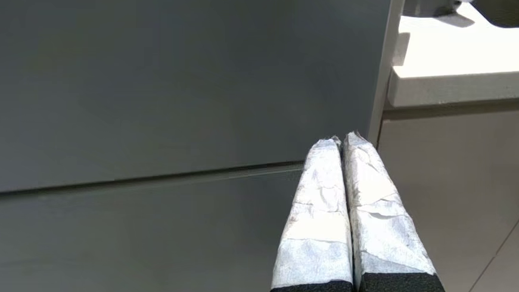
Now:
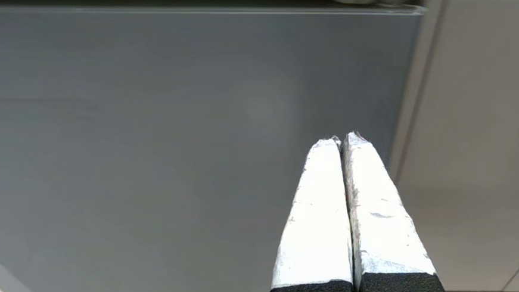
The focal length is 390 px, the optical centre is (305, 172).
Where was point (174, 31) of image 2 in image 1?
[158, 201]
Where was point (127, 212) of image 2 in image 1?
out of view
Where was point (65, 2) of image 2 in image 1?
[58, 193]
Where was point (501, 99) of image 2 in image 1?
[435, 183]
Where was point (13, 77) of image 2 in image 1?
[8, 248]
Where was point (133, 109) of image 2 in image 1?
[122, 254]
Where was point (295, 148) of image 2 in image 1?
[269, 258]
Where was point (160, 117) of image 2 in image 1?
[147, 255]
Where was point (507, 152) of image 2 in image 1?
[446, 216]
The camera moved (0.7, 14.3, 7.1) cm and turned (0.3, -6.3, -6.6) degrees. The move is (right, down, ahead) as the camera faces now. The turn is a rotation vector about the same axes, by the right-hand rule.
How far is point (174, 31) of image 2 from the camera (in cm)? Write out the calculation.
In image 1: (158, 201)
Lens distortion: small
Without the rotation = (158, 201) rotated by (-0.3, 6.3, 6.6) degrees = (203, 188)
Shift in y = 188 − 31 = 157 px
Pixels from centre = 188 − 172 = 16 px
Depth = (focal length × move down − pixels from centre × move ahead) ÷ shift = (390 × 14.3 − 16 × 7.1) ÷ 157 = (5577 − 113.6) ÷ 157 = 5463.4 ÷ 157 = 34.8 cm
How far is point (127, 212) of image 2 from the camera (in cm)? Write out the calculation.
In image 1: out of view, so can't triangulate
Depth by eye ≈ 54.2 cm
